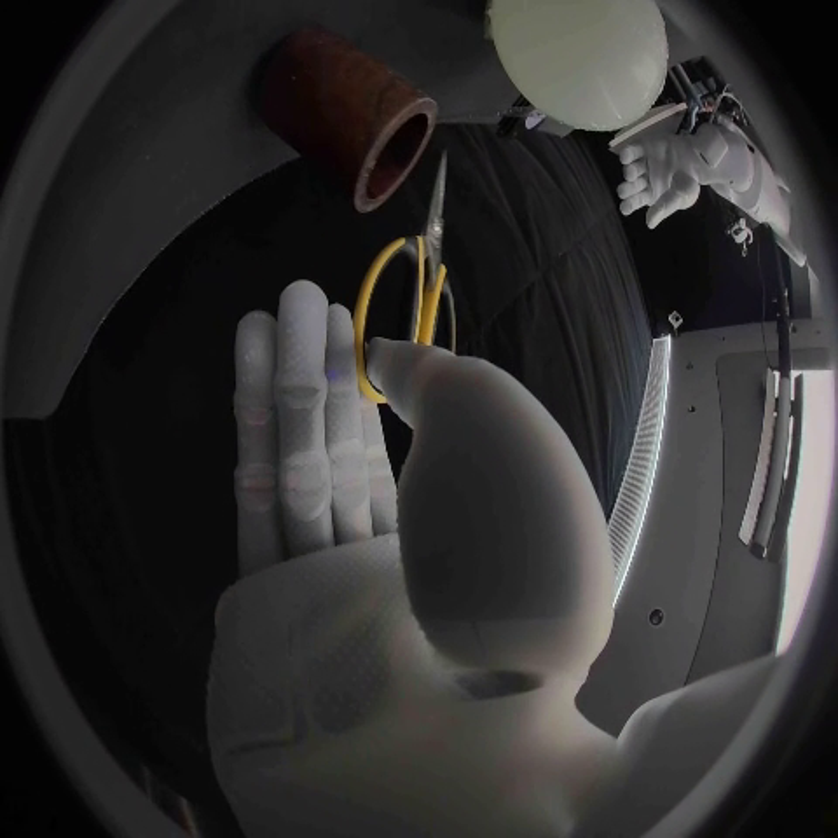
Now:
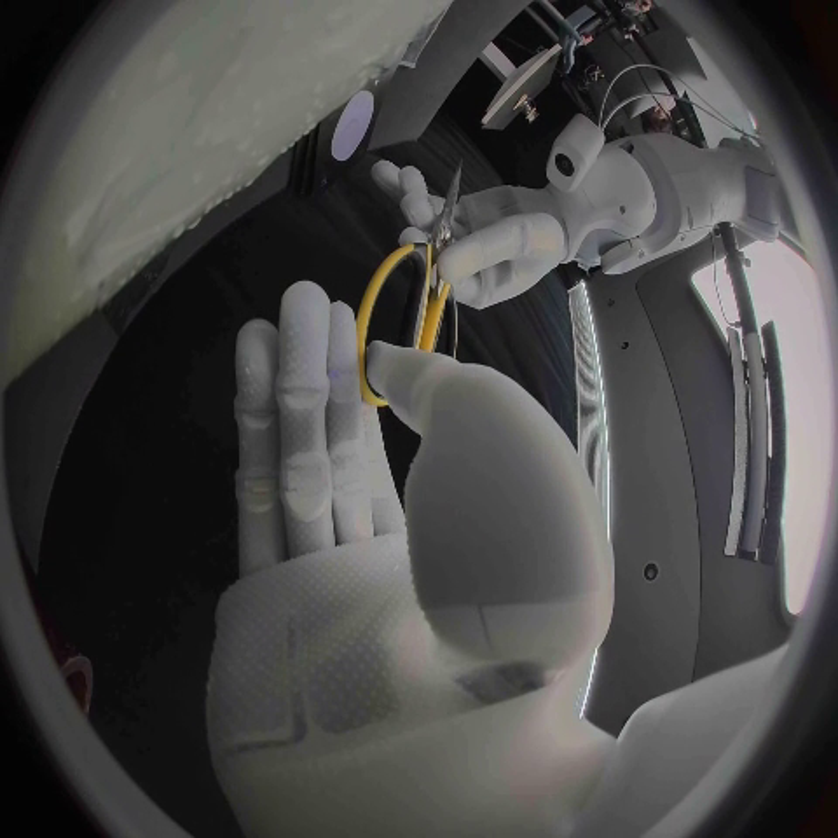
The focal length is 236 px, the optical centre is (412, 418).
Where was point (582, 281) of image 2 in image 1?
[668, 336]
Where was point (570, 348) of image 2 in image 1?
[641, 388]
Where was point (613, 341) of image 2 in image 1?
[683, 401]
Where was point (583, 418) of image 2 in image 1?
[636, 454]
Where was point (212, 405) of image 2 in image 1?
[379, 238]
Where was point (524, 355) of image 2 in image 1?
[601, 360]
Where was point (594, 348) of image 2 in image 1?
[663, 399]
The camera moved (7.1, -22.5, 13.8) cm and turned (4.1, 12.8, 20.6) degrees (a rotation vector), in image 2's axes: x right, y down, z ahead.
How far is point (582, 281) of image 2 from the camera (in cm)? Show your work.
Match in image 1: (668, 336)
Lens distortion: too large to triangulate
Estimated depth ≈ 206.4 cm
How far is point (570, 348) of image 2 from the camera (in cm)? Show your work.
Match in image 1: (641, 388)
Lens distortion: too large to triangulate
Estimated depth ≈ 174.0 cm
